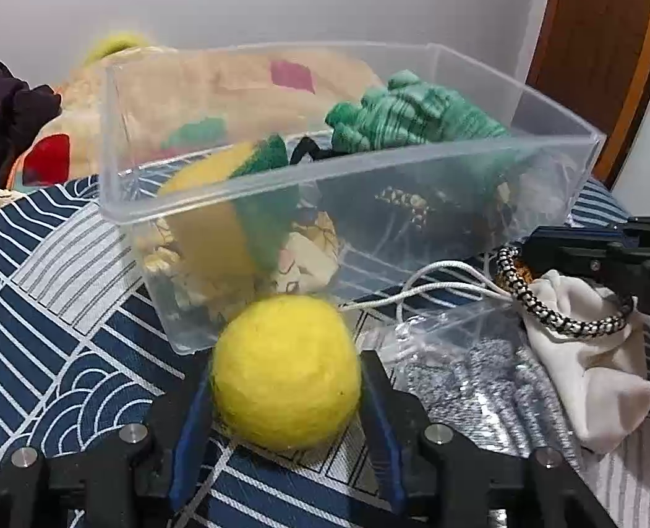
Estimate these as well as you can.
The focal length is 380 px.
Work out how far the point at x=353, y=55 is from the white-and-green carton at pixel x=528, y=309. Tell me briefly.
This image doesn't seem to have a white-and-green carton in it.
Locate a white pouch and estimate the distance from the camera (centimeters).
x=590, y=355, 11.8 centimeters
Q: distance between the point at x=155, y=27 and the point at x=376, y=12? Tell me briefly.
93.4 centimeters or so.
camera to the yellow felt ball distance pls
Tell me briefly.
It's about 9.9 centimeters away.
